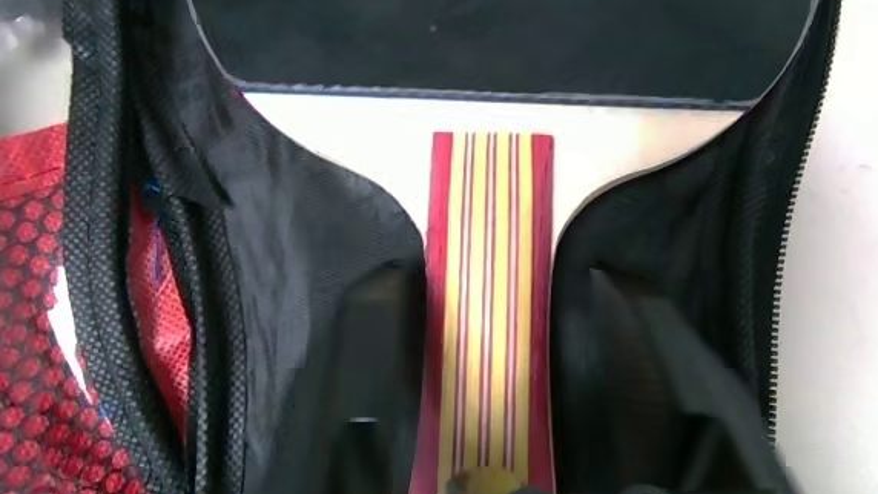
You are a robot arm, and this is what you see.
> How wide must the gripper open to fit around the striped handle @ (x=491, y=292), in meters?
0.022 meters.
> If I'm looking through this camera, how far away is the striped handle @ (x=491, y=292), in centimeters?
11.7 centimeters.
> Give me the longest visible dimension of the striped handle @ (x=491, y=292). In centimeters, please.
6.7 centimeters.
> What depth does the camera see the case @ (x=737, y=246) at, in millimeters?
128 millimeters.
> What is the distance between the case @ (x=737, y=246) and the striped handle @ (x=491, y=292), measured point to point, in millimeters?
54 millimeters.
